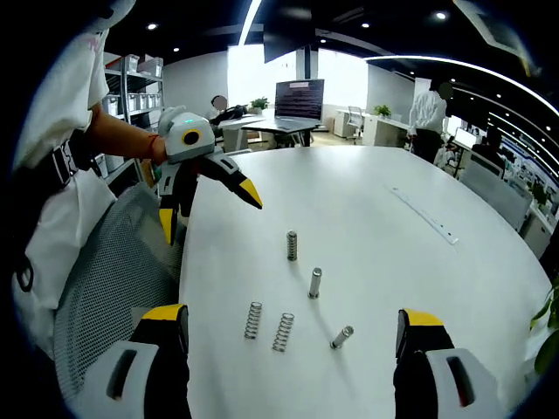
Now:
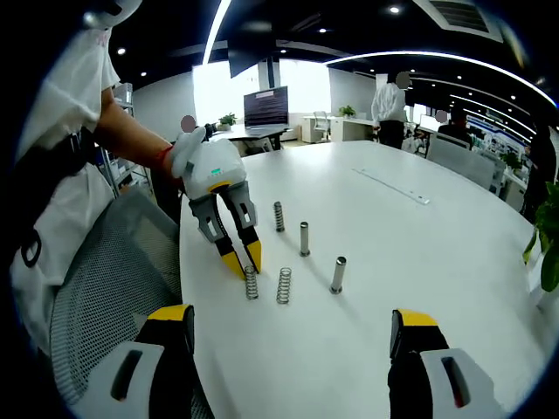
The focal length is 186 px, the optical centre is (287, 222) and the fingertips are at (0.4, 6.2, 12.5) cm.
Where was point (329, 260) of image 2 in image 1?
[336, 311]
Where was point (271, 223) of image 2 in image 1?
[283, 250]
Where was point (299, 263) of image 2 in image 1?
[305, 305]
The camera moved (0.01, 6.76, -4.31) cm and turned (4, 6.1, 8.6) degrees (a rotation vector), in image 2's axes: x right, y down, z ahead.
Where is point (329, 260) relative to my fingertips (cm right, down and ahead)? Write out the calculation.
Match in image 1: (336, 311)
Lens distortion: too large to triangulate
Depth by eye ≈ 27.8 cm
Right of the camera ≈ 6.5 cm
Down from the camera ≈ 5.9 cm
Offset = (right, down, depth) - fingertips = (6.5, 5.9, 27.8) - (0.4, 6.2, 12.5) = (6.1, -0.3, 15.3) cm
If I closed now, would that point be between the fingertips? no
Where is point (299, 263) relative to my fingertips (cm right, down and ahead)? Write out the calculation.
Match in image 1: (305, 305)
Lens distortion: too large to triangulate
Depth by eye ≈ 27.8 cm
Right of the camera = (x - centre x) · depth / focal length = (299 - 287) · 27.8 / 186 = 1.8 cm
Down from the camera = (y - centre y) · depth / focal length = (263 - 222) · 27.8 / 186 = 6.1 cm
Offset = (right, down, depth) - fingertips = (1.8, 6.1, 27.8) - (0.4, 6.2, 12.5) = (1.4, -0.1, 15.3) cm
If I closed now, would that point be between the fingertips? no
